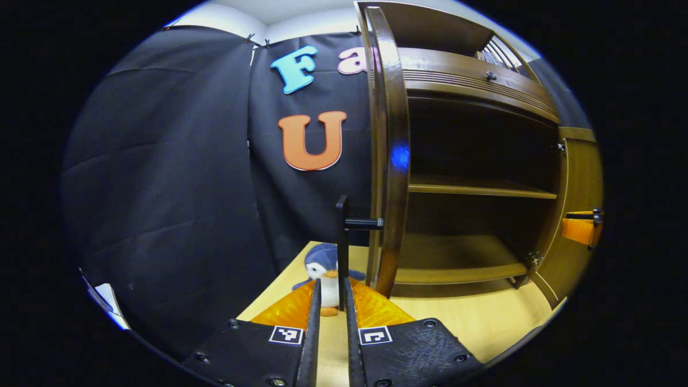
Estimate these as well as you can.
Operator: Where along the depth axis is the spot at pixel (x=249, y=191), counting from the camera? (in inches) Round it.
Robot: 26 inches
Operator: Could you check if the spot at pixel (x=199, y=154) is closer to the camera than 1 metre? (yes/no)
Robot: Yes
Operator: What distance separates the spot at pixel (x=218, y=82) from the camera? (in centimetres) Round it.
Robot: 44 centimetres
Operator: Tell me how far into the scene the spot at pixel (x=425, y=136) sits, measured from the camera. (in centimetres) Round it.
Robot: 58 centimetres
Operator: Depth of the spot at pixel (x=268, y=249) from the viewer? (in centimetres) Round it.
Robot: 79 centimetres
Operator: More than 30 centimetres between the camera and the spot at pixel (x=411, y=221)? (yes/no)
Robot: Yes
